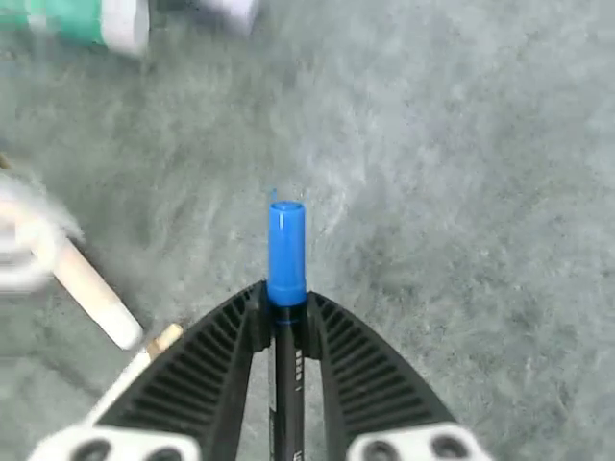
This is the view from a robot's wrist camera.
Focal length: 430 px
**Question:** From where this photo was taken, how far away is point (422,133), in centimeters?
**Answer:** 19.4 centimeters

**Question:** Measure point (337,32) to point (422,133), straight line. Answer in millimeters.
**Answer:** 59 millimeters

